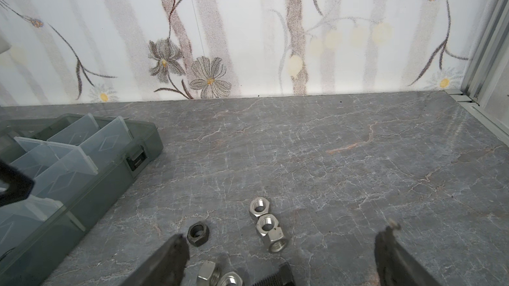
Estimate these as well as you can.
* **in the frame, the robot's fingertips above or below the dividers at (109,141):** Below
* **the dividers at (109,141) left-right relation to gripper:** Left
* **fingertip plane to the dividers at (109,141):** 22.6 cm
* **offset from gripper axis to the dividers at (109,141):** 25.9 cm to the left / 8.6 cm down
